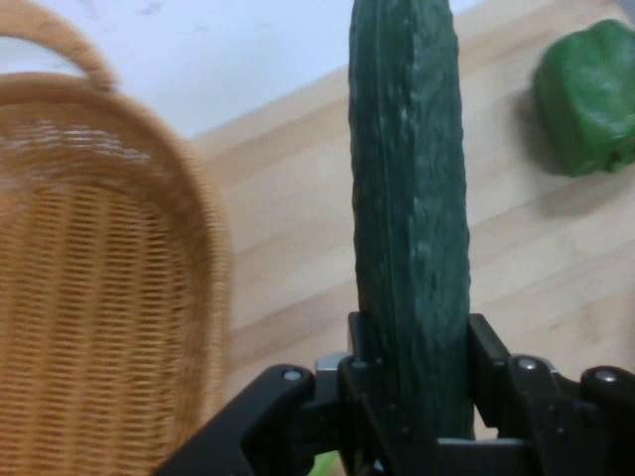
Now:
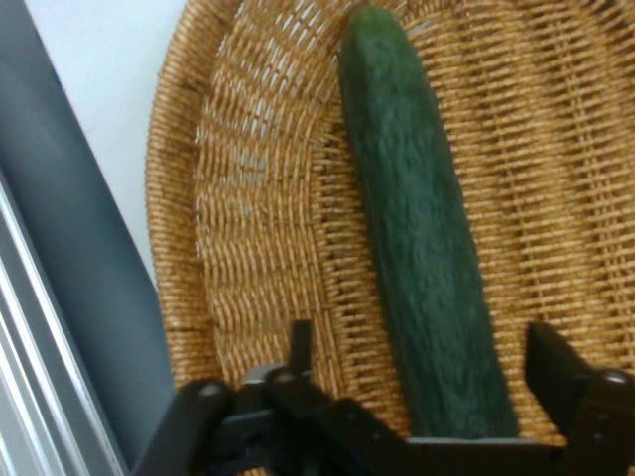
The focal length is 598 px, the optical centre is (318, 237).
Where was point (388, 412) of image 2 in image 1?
out of view
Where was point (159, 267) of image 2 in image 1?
out of view
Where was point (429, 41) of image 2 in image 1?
[55, 197]
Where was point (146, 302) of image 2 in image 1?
out of view
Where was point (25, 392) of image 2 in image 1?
out of view
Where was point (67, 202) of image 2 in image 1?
out of view
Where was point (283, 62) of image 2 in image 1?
out of view
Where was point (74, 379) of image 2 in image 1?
out of view
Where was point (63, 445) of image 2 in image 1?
out of view
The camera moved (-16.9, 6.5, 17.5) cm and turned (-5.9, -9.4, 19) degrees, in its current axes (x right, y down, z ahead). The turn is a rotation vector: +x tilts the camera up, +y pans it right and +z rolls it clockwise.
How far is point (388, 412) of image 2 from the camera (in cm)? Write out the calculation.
Match in image 1: out of view, so can't triangulate
Depth ~ 27.0 cm
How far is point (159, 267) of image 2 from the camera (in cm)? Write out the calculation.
Match in image 1: out of view, so can't triangulate
Depth ~ 23.5 cm
